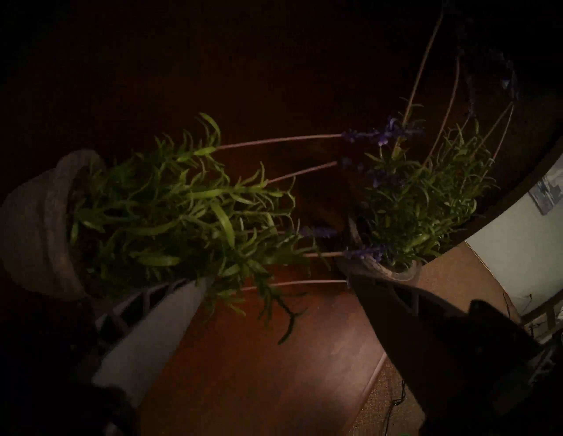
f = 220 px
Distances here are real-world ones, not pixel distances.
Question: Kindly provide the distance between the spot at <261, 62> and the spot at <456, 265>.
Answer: 2.679 m.

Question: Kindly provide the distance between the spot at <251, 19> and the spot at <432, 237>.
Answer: 0.230 m.

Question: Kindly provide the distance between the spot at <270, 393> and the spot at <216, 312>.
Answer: 0.076 m.

